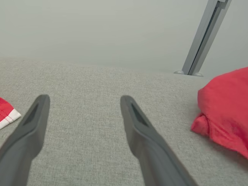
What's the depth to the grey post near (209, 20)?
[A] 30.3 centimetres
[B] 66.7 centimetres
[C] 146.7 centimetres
[B]

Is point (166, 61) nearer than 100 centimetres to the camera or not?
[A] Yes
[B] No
[A]

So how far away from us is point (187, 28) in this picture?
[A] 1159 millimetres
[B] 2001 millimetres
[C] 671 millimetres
[C]

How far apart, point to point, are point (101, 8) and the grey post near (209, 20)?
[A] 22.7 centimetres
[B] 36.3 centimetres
[B]

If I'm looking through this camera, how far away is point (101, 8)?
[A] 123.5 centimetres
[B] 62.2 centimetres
[B]

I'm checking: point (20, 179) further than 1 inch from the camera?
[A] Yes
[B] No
[A]

